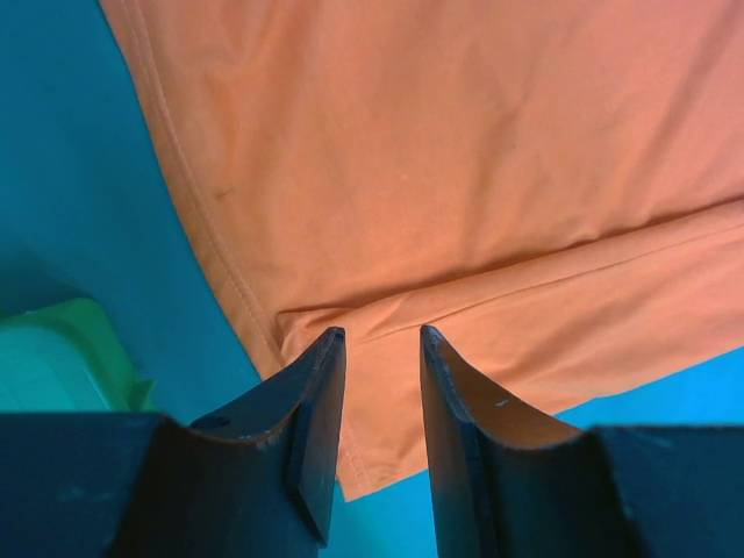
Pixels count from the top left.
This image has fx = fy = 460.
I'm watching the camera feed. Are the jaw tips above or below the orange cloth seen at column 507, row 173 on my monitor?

below

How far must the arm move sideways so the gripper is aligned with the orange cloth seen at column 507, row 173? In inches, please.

right by 2.5 in

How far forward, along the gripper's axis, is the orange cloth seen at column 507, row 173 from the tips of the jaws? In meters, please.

approx. 0.112 m

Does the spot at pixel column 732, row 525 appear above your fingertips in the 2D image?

no

